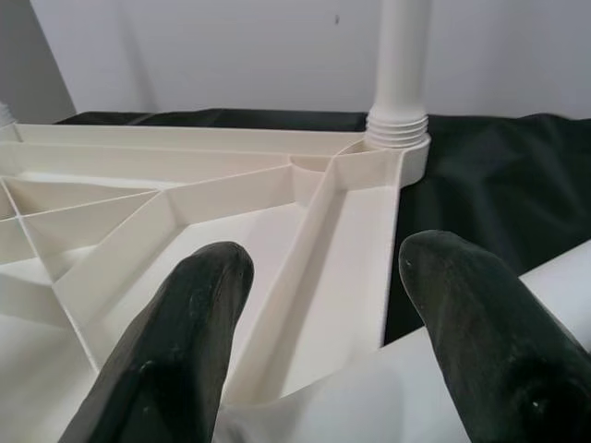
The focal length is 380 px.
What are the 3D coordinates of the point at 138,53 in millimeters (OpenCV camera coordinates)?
(-269, -275, 626)

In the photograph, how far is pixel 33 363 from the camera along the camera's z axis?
0.177 meters

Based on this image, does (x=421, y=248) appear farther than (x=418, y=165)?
No

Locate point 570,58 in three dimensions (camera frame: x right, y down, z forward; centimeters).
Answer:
(30.5, -17.7, 41.7)

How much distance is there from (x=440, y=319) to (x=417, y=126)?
246 millimetres

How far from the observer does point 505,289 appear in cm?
6.6

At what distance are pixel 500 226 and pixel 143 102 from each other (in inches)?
24.71

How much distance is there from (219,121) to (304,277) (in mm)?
359

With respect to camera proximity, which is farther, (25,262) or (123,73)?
(123,73)

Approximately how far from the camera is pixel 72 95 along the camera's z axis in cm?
72.7

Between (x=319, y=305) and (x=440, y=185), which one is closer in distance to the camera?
(x=319, y=305)

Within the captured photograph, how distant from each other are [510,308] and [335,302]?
13.4 cm

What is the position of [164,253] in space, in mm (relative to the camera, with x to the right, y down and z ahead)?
(-91, 25, 255)

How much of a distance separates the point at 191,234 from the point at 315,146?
0.135 metres

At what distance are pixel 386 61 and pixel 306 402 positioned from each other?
256mm

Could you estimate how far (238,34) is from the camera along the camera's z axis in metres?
0.549

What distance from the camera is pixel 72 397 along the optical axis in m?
0.158

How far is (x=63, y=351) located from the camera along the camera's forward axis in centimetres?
18.1

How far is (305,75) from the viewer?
54.0cm

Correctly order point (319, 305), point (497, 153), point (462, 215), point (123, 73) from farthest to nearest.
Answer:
point (123, 73), point (497, 153), point (462, 215), point (319, 305)

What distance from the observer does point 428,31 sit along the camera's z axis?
11.02 inches

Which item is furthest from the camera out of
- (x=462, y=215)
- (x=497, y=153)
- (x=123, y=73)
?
(x=123, y=73)

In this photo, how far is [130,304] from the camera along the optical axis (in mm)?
210
